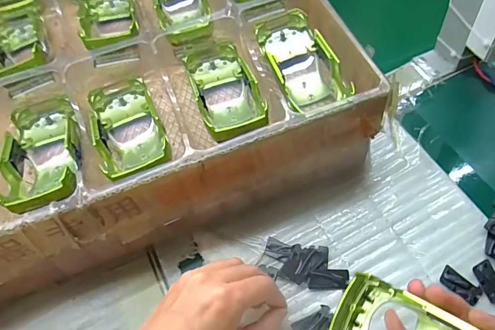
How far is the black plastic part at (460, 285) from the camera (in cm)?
31.4
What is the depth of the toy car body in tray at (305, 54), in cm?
35.1
